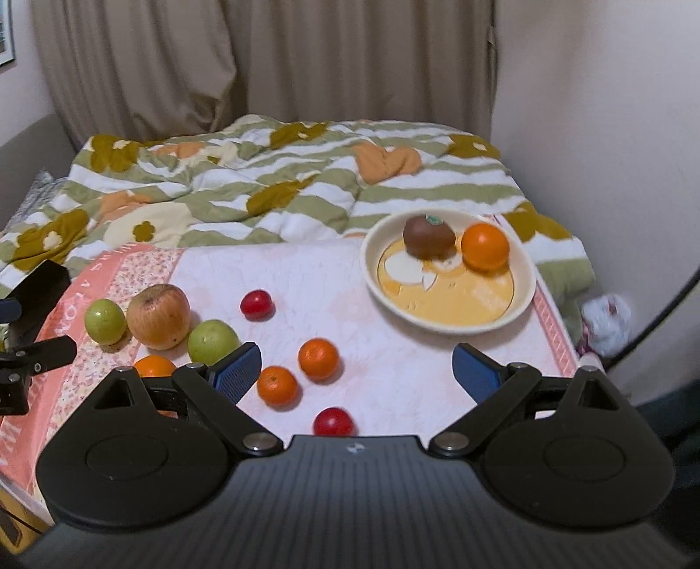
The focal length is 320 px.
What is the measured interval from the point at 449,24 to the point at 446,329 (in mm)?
1383

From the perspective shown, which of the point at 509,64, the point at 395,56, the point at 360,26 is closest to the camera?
the point at 509,64

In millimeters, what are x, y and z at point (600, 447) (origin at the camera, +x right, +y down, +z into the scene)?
(49, 35, 44)

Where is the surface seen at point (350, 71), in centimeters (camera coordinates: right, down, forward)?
(-1.5, -85.3, 123.3)

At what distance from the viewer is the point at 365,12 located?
1.030m

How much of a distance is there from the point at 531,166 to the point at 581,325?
0.641 m

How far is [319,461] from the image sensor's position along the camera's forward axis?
0.052 meters

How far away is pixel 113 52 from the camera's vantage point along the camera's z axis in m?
0.904

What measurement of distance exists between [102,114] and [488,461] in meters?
1.843

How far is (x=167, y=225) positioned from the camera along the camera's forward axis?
768mm

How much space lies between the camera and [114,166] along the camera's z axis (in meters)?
0.896

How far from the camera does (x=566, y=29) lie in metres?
0.598

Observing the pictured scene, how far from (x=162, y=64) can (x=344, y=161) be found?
3.240 ft

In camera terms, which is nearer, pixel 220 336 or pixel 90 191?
pixel 220 336

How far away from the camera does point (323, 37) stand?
1119 millimetres

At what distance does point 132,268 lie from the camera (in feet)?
1.326

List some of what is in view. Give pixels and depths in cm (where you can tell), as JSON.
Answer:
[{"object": "flowered striped quilt", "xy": [271, 184]}, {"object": "cream bowl", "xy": [521, 302], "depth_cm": 30.6}, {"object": "orange", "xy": [484, 246], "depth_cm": 35.0}, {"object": "kiwi", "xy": [429, 237], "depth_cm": 37.3}, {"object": "white wall", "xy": [613, 110], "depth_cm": 54.1}]
